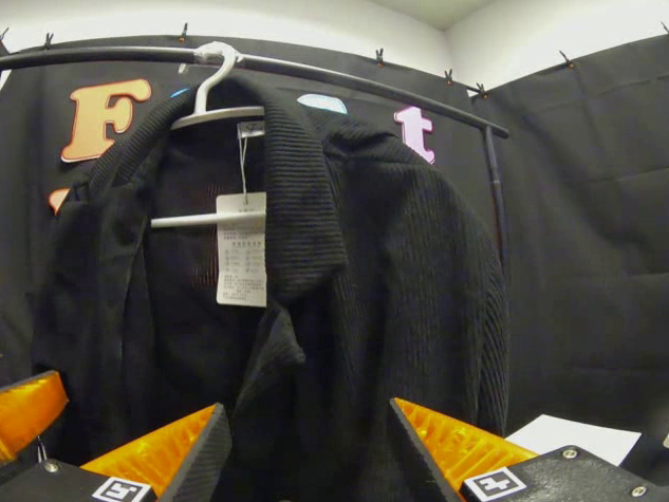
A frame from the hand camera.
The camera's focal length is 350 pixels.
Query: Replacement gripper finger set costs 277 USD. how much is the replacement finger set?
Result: The replacement gripper finger set costs 277 USD.
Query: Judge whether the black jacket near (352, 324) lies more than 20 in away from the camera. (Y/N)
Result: N.
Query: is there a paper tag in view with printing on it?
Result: Yes, there's a white printed tag hanging on a string.
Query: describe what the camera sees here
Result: A black ribbed jacket with a white tag hangs on a white hanger from a rail, with black curtains and colorful letters behind it and orange gripper fingers in the foreground.
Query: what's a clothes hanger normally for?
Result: It's used to hang up clothes so they keep their shape and don't wrinkle.
